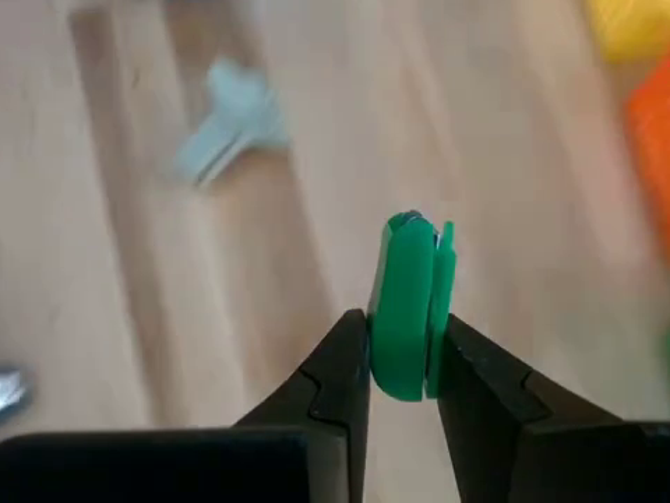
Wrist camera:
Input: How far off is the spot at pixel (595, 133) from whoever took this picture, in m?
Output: 0.222 m
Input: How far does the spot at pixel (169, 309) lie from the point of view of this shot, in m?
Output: 0.205 m
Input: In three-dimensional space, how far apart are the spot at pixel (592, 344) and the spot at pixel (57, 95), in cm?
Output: 27.9 cm
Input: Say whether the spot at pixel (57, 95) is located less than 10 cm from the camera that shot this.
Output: No
